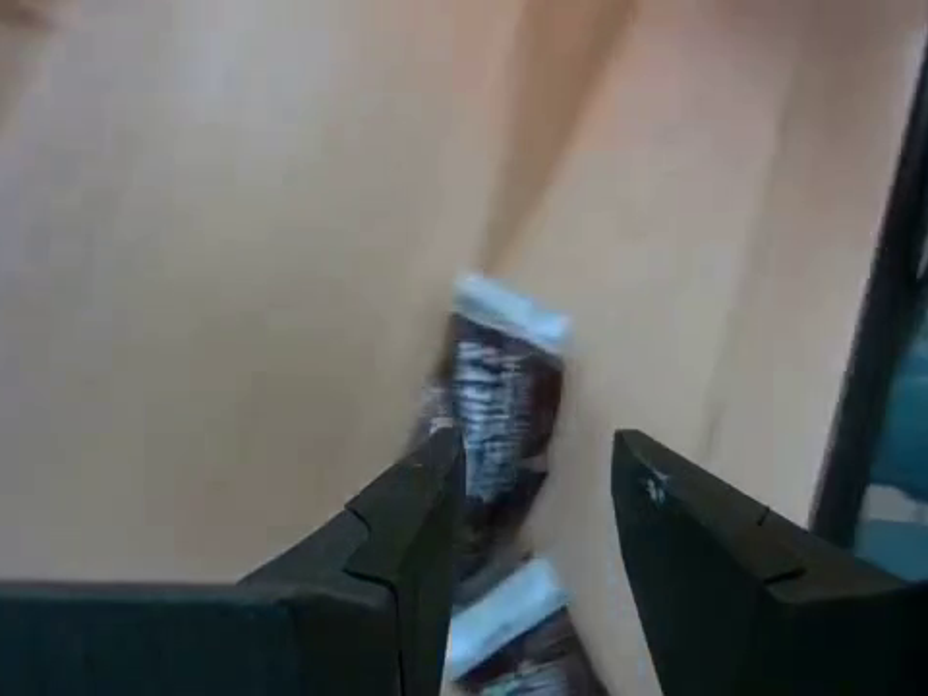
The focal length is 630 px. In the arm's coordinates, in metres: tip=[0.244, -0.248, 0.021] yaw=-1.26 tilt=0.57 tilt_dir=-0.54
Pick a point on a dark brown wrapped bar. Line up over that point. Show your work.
Dark brown wrapped bar: pixel (493, 416)
Going straight down, the gripper lands at: (490, 447)
Offset right in the picture ≈ 0.001 m
Offset up in the picture ≈ 0.006 m
Picture right, in the arm's axes = (cos(yaw), sin(yaw)) = (cos(-1.26), sin(-1.26)) = (0.306, -0.952)
Picture up, in the arm's axes = (-sin(yaw), cos(yaw)) = (0.952, 0.306)
Move = offset right × picture right + offset up × picture up = 0.001 × (0.306, -0.952) + 0.006 × (0.952, 0.306) = (0.006, 0.001) m
Target = tip + move = (0.244, -0.248) + (0.006, 0.001) = (0.250, -0.247) m
Length of the move = √(0.006² + 0.001²) = 0.006 m
Already lined up (within 0.02 m)? 0.006 < 0.02, so yes
